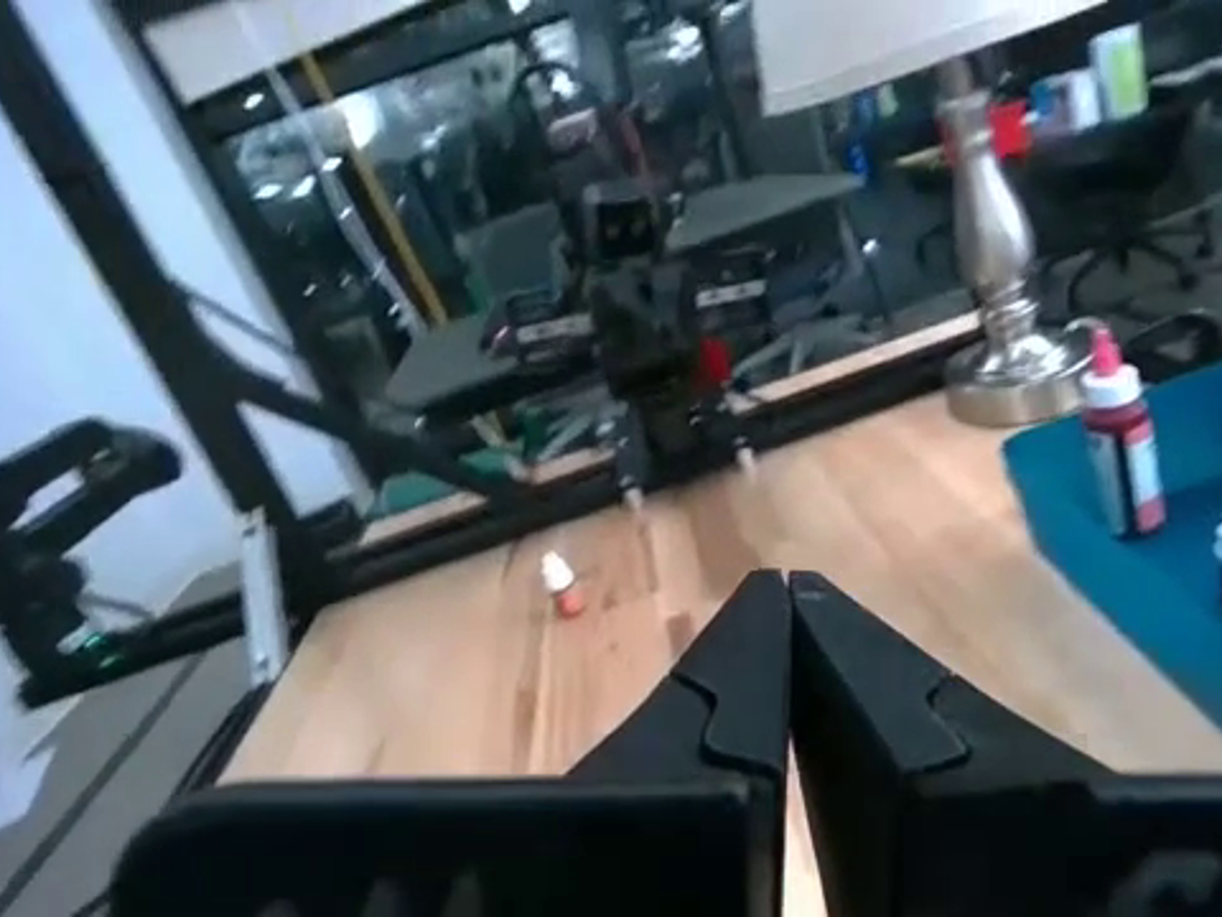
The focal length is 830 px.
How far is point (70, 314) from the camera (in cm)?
272.6
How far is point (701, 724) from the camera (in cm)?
6.5
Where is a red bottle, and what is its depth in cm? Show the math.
Position in the image: (1116, 408)
Endpoints: (1098, 327), (1139, 534)
Size in the image = sqrt((1139 - 1098)^2 + (534 - 327)^2) = 211 px
Physical size ≈ 12.1 cm
Depth = focal length * physical size / size in the image = 830 * 12.1 / 211 = 47.6 cm
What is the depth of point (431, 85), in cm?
363.8
